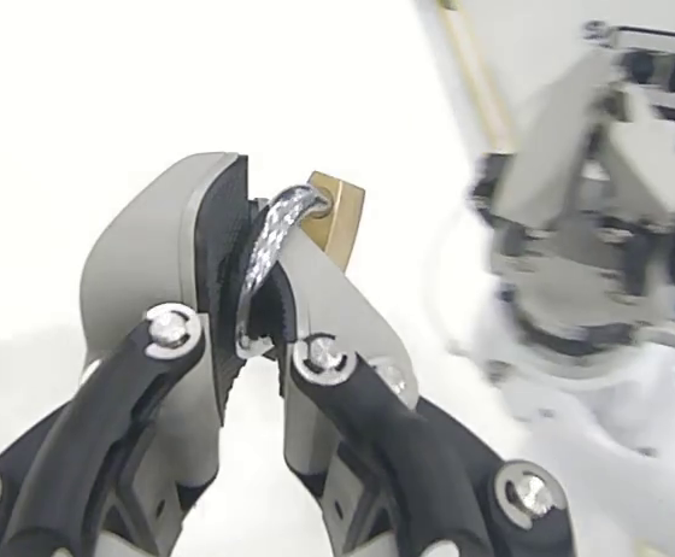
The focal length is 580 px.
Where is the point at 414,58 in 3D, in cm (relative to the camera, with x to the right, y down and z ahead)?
(9.1, -25.8, 66.9)

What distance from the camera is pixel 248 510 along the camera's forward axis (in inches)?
12.83

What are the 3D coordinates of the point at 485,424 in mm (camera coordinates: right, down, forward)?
(143, 142, 605)

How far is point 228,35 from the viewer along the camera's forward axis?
39.0 centimetres

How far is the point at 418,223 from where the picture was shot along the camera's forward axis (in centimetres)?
58.0

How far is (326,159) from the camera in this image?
46.5 cm

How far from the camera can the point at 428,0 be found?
9.847 feet

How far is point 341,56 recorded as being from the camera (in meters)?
0.523

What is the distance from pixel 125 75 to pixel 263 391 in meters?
0.202

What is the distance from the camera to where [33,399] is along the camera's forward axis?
0.770ft

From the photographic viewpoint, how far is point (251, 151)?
386 millimetres

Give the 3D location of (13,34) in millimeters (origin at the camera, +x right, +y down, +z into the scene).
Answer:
(-157, -118, 250)

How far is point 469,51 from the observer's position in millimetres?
3159
